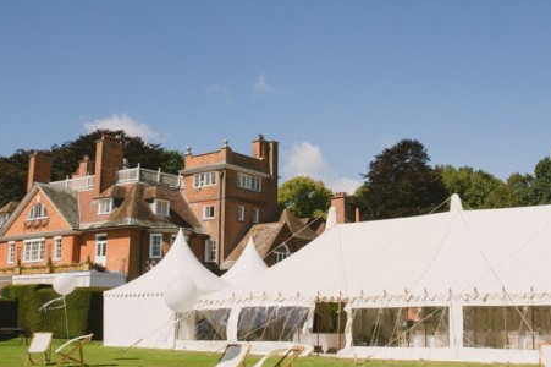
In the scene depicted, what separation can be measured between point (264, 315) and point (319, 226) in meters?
26.6

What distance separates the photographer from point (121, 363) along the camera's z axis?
16572mm

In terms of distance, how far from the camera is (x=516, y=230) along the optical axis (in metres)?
17.7

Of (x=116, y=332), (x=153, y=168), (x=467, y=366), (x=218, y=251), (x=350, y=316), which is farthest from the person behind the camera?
(x=153, y=168)

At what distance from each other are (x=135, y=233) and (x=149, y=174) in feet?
16.8

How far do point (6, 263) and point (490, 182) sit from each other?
107 feet

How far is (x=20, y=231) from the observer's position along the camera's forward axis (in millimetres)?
43082

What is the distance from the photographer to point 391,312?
59.9 feet

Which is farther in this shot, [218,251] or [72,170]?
[72,170]

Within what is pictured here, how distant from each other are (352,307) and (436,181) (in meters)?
26.5

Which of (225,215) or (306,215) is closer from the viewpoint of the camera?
(225,215)

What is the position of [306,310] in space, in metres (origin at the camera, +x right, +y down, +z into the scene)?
(0.82, 3.31, 18.94)

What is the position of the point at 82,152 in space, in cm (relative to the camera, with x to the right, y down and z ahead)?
(-1383, -230, 5259)

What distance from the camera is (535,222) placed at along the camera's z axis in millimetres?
17643

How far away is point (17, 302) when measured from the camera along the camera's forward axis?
30764mm

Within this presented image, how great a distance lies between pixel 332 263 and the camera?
65.8 ft

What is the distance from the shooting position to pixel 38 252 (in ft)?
138

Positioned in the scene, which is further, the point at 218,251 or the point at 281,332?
the point at 218,251

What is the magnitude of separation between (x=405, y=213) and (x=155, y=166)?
65.8 ft

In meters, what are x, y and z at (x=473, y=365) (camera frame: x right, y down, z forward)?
(4.25, 3.89, 15.23)

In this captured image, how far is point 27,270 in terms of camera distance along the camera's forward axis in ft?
129

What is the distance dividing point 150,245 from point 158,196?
9.57 ft

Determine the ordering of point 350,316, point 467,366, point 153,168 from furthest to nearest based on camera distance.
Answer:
point 153,168 → point 350,316 → point 467,366
